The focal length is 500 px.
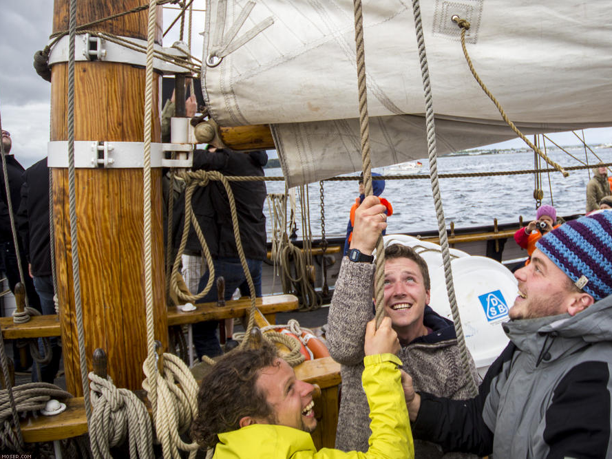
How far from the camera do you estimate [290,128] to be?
1835 millimetres

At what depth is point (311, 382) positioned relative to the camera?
5.96ft

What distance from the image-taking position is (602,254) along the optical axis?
1.12 m

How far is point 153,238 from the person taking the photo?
1.77 m

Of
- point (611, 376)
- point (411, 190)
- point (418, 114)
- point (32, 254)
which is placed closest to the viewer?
point (611, 376)

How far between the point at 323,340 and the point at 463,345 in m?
1.43

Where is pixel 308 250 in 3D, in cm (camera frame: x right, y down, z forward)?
(3, 24, 567)

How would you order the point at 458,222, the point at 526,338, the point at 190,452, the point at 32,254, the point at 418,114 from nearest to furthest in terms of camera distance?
1. the point at 526,338
2. the point at 190,452
3. the point at 418,114
4. the point at 32,254
5. the point at 458,222

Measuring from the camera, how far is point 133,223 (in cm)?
169

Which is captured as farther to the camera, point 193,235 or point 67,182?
point 193,235

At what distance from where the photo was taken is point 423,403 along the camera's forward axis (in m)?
1.34

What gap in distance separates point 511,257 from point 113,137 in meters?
7.14

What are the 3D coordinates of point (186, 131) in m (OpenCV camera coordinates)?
(-0.45, -0.37, 1.90)

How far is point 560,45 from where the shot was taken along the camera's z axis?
1.45 m

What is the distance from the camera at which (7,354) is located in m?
4.33

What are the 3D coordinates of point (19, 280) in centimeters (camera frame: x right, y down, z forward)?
(-239, 43, 421)

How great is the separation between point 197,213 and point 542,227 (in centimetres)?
289

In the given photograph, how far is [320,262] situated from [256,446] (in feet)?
16.1

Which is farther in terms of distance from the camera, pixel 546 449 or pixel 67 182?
pixel 67 182

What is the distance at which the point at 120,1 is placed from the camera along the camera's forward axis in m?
1.67

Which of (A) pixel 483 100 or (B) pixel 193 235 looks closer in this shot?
(A) pixel 483 100

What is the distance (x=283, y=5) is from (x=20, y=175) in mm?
3383

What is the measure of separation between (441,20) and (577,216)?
7688 mm
